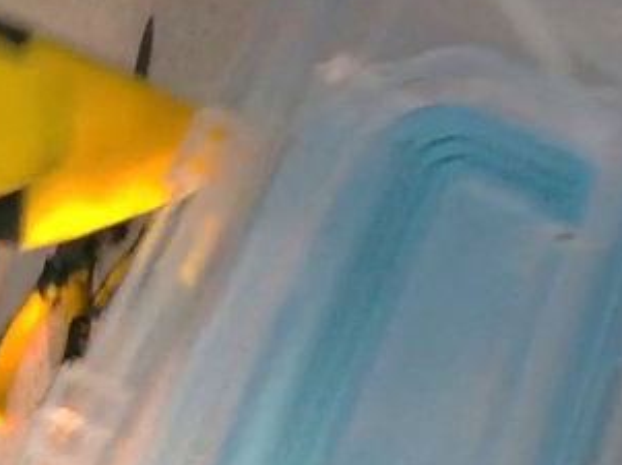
Input: Report the depth value at the point at 81,36. Tell me briefly.
Output: I'd say 575 mm.
Input: In this picture, how far from the camera is the point at 116,25? Tell me briefly.
Output: I'd say 564 mm.
Input: Judging by depth only, is the point at 218,1 nearer to the viewer than the point at 27,153? Answer yes or no.
Output: No
Input: Roughly how far is the point at 218,1 from the point at 81,36 in the actual scene? Tell me briefly.
Output: Just about 107 mm.
Input: The point at 27,153 to the point at 116,25, how far? Tell me briefly.
Output: I'd say 472 mm.
